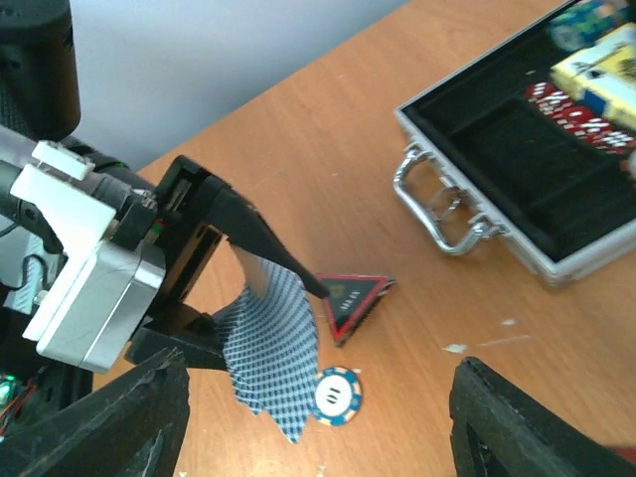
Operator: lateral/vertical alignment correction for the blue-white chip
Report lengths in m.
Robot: right 0.012 / down 0.152
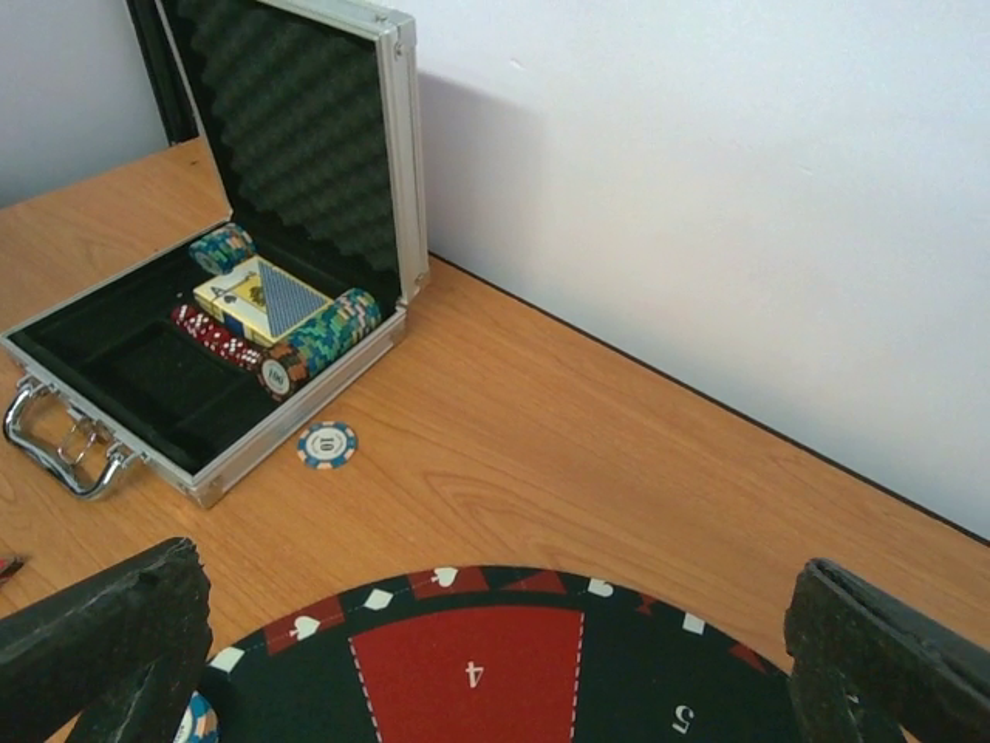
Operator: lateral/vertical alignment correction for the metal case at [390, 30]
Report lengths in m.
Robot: left 0.063 / up 0.085
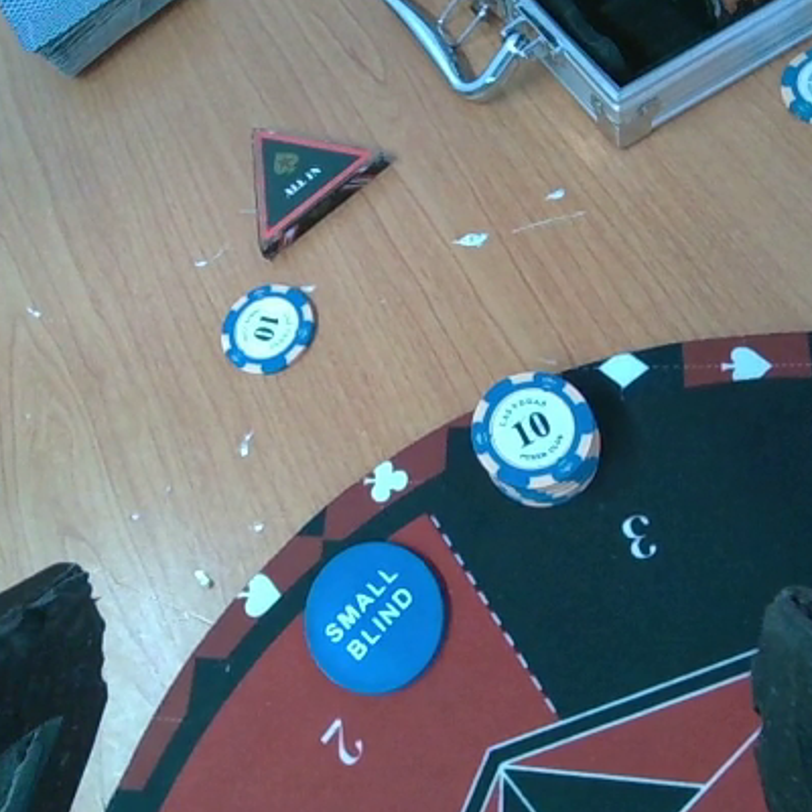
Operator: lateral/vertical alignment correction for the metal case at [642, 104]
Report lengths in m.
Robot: right 0.080 / up 0.011
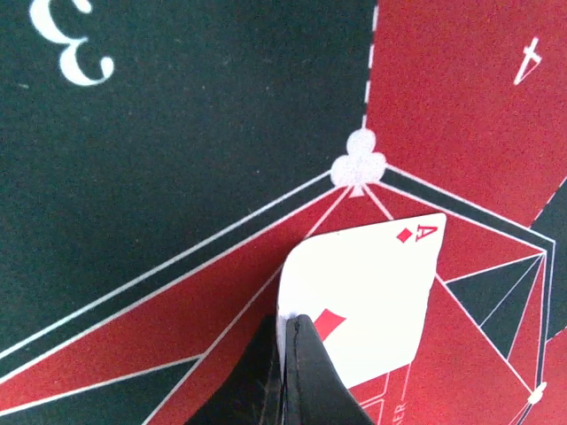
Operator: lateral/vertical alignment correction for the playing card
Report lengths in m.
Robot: right 0.021 / up 0.008
